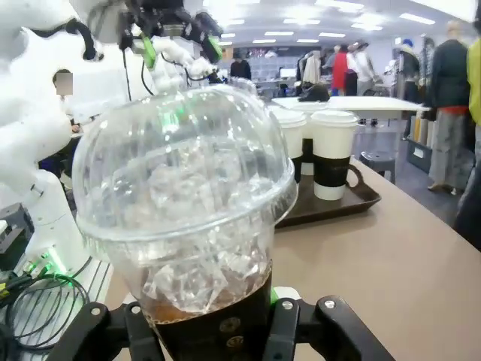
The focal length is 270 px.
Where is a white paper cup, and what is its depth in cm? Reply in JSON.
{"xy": [333, 127], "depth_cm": 44.8}
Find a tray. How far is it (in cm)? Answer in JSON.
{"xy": [331, 210], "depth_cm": 45.7}
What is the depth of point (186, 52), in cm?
209.7
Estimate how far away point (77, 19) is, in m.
0.409
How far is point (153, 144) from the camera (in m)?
0.088
